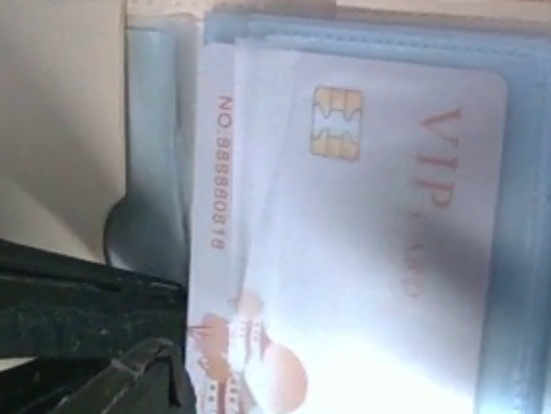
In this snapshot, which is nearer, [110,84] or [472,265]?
[472,265]

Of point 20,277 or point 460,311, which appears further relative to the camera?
point 20,277

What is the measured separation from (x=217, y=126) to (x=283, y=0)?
2.5 cm

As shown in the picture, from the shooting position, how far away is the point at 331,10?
129mm

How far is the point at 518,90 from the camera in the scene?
0.360 feet

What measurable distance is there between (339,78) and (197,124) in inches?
1.10

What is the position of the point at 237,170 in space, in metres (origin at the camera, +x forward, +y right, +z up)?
(0.135, -0.006, 0.006)

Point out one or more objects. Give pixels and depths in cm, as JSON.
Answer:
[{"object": "chip", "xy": [337, 124], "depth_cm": 12.4}]

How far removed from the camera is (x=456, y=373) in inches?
4.82

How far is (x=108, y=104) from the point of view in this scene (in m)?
0.154

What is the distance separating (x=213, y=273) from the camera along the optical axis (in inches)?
5.59

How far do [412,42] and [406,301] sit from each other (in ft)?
0.133

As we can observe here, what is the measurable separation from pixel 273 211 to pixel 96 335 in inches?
1.45

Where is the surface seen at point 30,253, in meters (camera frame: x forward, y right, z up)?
(0.147, -0.042, -0.008)

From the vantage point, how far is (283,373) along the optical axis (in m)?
0.138

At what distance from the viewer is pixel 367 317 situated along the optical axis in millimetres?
128

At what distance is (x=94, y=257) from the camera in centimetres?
16.4
